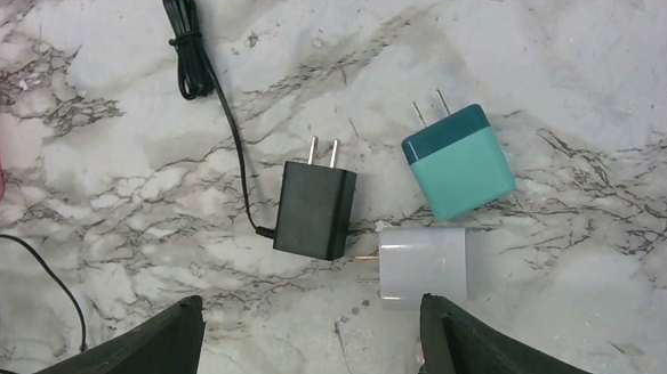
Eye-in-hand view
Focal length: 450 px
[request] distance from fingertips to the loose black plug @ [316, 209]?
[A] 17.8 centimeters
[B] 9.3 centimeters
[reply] [B] 9.3 centimeters
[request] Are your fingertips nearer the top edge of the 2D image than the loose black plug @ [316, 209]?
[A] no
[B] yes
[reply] [A] no
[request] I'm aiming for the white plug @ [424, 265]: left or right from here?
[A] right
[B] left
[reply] [A] right
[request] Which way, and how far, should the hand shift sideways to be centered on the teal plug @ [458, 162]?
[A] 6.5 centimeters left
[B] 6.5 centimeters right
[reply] [B] 6.5 centimeters right
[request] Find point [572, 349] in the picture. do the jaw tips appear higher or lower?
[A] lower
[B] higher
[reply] [B] higher
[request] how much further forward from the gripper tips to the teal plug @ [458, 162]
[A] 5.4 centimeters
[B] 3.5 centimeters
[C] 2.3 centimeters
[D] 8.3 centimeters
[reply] [D] 8.3 centimeters
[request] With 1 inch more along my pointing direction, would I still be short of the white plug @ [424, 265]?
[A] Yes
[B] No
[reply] [A] Yes
